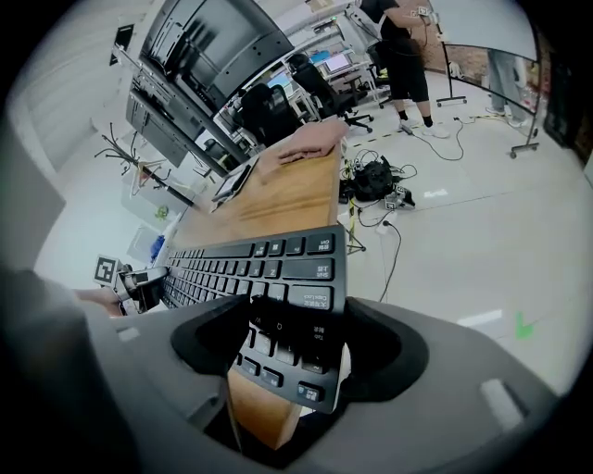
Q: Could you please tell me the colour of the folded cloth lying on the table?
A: Dusty pink
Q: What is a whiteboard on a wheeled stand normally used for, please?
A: It is normally used for writing or drawing things that can be wiped off later.
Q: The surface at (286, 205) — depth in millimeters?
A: Measured from the camera, the surface at (286, 205) is 204 millimetres away.
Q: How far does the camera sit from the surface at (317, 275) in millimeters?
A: The estimated depth of the surface at (317, 275) from the camera is 99 millimetres.
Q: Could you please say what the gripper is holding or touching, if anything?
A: The gripper is holding one end of a black keyboard between its dark fingers.
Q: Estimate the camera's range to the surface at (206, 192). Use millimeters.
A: From the viewpoint of this photo, the surface at (206, 192) is 697 millimetres away.
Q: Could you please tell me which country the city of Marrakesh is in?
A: Marrakesh is in Morocco.
